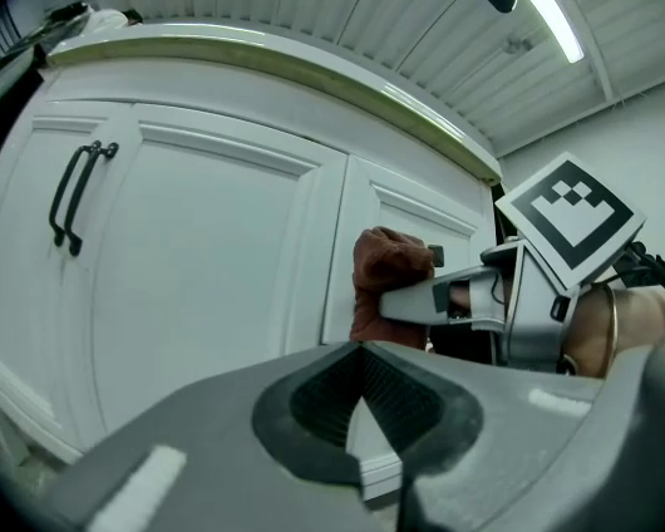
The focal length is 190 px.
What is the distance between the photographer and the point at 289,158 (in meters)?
0.19

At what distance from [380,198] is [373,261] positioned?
12.8 centimetres

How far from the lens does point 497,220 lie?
1.43 meters

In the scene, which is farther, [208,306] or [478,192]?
[478,192]

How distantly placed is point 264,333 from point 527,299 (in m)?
0.20

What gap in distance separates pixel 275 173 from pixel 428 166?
0.788 ft

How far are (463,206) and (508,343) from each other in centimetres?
29.7

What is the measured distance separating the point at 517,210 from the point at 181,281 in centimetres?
26.5

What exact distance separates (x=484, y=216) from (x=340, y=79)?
0.36 m

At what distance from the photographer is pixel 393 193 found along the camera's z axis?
0.23 m

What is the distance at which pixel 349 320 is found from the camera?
0.660ft

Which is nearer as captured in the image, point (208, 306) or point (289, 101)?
point (208, 306)

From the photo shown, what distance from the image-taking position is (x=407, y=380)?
0.07m

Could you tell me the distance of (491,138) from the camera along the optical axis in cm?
184.7

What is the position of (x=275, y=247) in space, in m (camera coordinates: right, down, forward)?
(-0.057, -0.018, 0.186)

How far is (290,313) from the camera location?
0.18 meters

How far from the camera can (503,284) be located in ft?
0.28

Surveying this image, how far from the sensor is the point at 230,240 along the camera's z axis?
174 millimetres

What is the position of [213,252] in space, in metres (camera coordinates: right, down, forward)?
(-0.114, -0.011, 0.169)

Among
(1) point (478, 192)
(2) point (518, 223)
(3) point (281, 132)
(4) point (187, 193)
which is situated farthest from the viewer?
(1) point (478, 192)

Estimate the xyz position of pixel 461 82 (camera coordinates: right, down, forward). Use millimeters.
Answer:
(1425, -2097, 1258)

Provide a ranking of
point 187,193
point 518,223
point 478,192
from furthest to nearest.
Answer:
point 478,192, point 187,193, point 518,223
